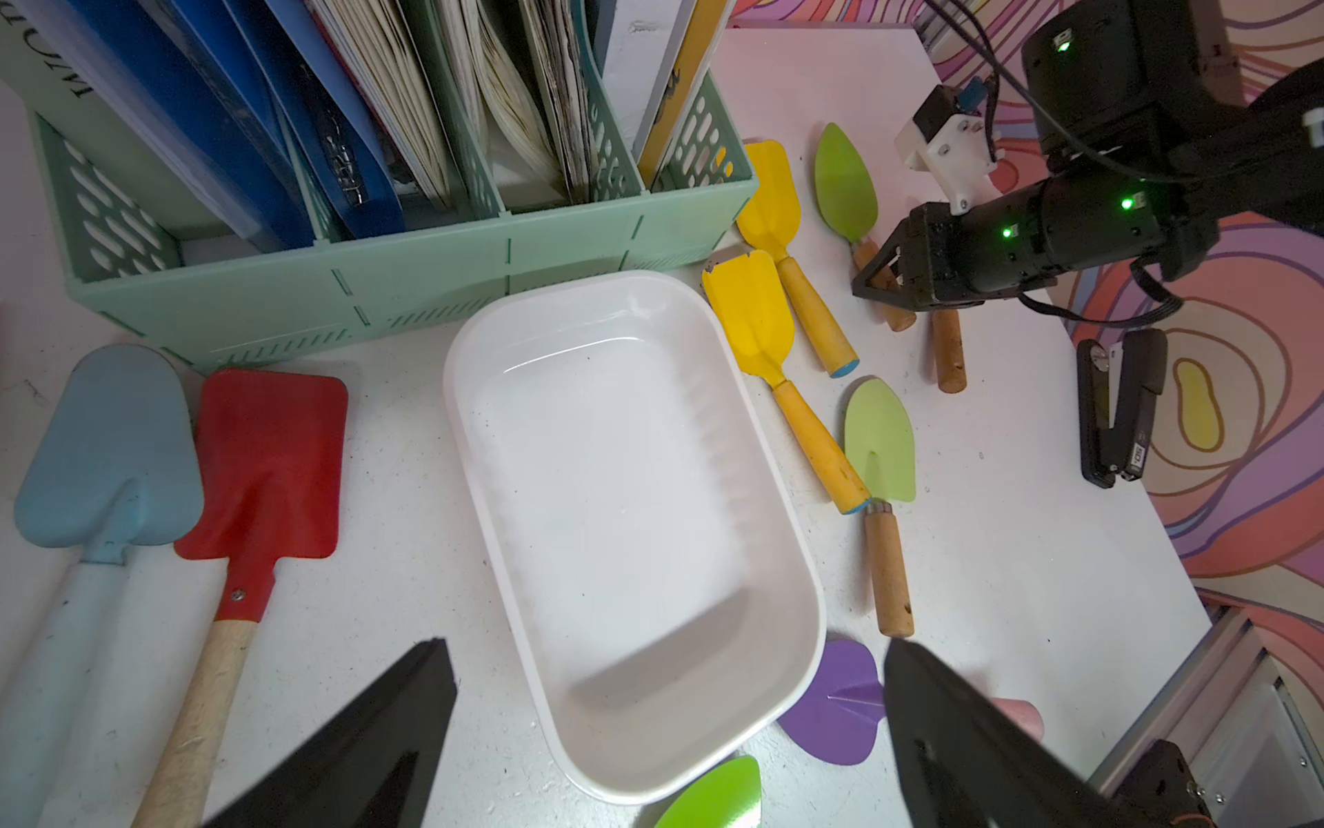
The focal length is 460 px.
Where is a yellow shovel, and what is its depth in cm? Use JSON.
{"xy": [742, 288], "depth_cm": 37.0}
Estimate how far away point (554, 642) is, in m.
0.274
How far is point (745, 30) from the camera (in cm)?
47.3
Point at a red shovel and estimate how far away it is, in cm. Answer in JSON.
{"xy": [269, 418], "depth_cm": 24.7}
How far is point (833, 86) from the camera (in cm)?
49.4
